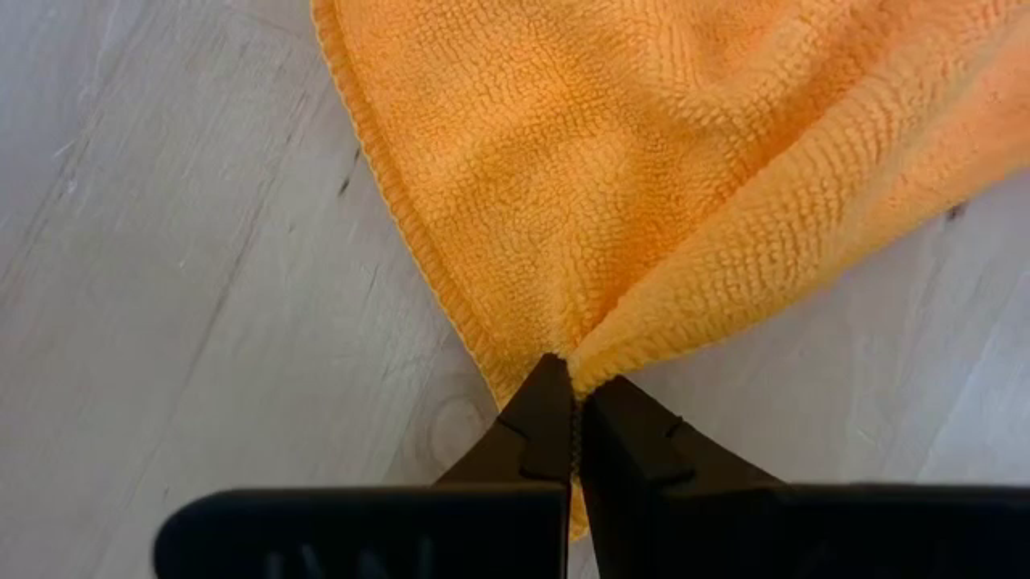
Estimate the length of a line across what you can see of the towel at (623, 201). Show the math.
Physical size ≈ 12.0 cm
Endpoints: (387, 201), (961, 201)
Size in the image = 961 - 387 = 574 px
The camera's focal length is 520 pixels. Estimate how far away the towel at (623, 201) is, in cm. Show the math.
Depth = focal length * physical size / size in the image = 520 * 12.0 / 574 = 10.9 cm
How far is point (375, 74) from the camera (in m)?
0.11
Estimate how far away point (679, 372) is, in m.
0.11
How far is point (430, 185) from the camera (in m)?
0.11
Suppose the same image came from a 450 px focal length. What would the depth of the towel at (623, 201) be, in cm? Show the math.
Depth = focal length * physical size / size in the image = 450 * 12.0 / 574 = 9.4 cm
